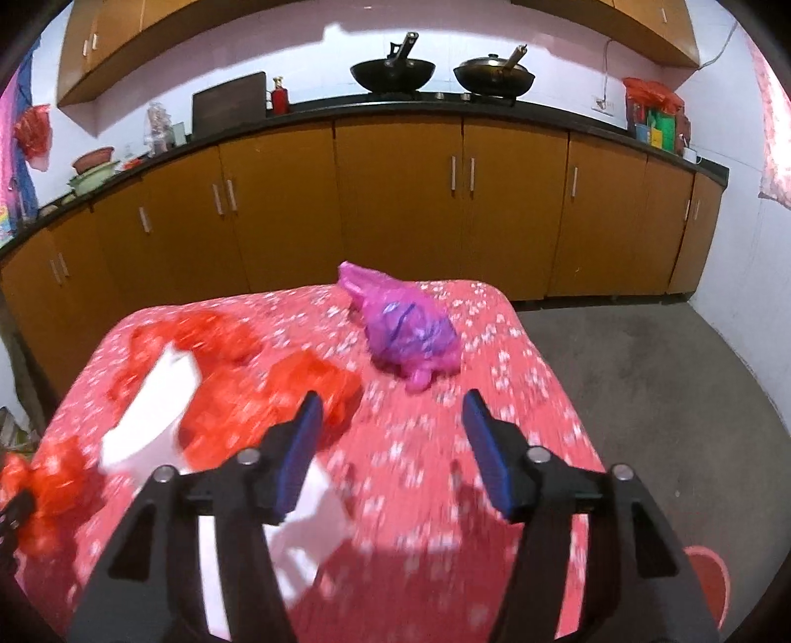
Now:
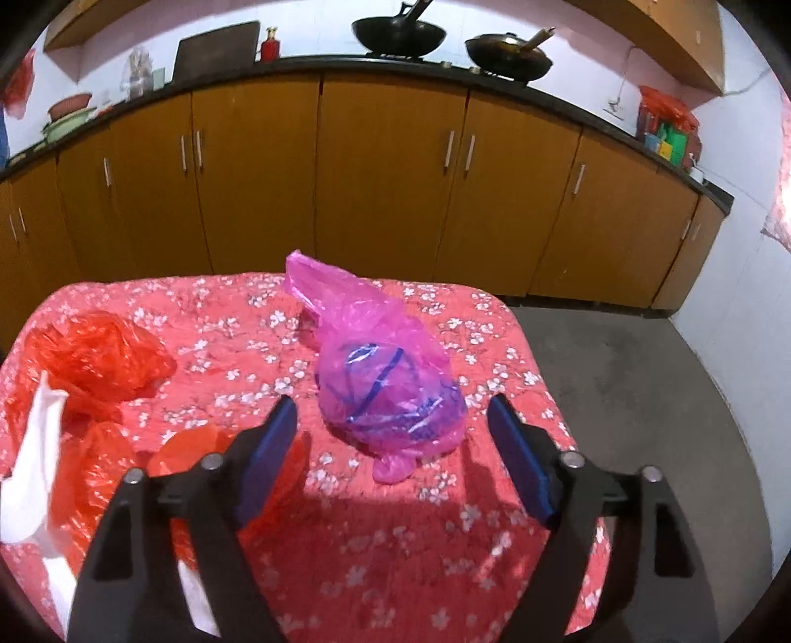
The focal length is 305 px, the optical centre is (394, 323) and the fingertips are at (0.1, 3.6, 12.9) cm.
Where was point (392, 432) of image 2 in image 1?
[413, 349]
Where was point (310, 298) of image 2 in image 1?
[358, 287]
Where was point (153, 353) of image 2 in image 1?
[247, 335]
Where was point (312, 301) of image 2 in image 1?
[360, 290]
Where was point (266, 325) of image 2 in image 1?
[325, 315]
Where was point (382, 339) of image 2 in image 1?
[404, 301]
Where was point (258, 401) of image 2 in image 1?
[327, 358]
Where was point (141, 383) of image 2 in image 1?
[239, 355]
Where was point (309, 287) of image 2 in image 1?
[356, 283]
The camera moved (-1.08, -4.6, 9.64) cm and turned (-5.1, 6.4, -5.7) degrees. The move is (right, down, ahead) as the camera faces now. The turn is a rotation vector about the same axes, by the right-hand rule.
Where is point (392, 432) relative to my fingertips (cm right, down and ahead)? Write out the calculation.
Match in image 1: (413, 349)
Lens distortion: small
With the camera's turn undone = (413, 349) rotated by (5.1, -6.4, 5.7) degrees = (378, 322)
Disparity in y = 322 - 432 = -110 px
Pixels from centre = 322 - 323 = -1 px
Depth = (focal length · move down - pixels from centre · move ahead) / disparity = (305 · (-4.6) - (-1) · 9.64) / (-110) = (-1403 - (-9.64)) / (-110) = -1393.36 / (-110) = 12.7 cm
Right of the camera ≈ -0.1 cm
Down from the camera ≈ 4.7 cm
From the fingertips = (right, down, depth) - fingertips = (-0.1, 4.7, 12.7) - (0.1, 3.6, 12.9) = (-0.2, 1.1, -0.2) cm
If I closed now, would that point be between the fingertips? yes
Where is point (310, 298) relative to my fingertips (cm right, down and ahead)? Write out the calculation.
Match in image 1: (358, 287)
Lens distortion: small
With the camera's turn undone = (358, 287) rotated by (5.1, -6.4, 5.7) degrees = (327, 253)
Disparity in y = 253 - 298 = -45 px
Pixels from centre = 253 - 323 = -70 px
Depth = (focal length · move down - pixels from centre · move ahead) / disparity = (305 · (-4.6) - (-70) · 9.64) / (-45) = (-1403 - (-674.8)) / (-45) = -728.2 / (-45) = 16.2 cm
Right of the camera ≈ -4.6 cm
Down from the camera ≈ -1.4 cm
From the fingertips = (right, down, depth) - fingertips = (-4.6, -1.4, 16.2) - (0.1, 3.6, 12.9) = (-4.7, -5.0, 3.3) cm
If I closed now, would that point be between the fingertips? no
